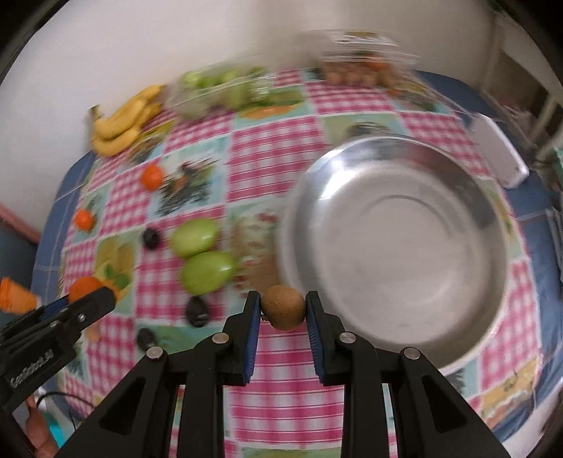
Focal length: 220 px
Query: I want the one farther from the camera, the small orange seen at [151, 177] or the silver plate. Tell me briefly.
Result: The small orange.
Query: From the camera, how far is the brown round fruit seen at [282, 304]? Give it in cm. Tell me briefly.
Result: The brown round fruit seen at [282, 304] sits about 11.0 cm away.
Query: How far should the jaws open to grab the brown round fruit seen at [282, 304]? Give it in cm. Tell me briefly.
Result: It's about 2.2 cm across.
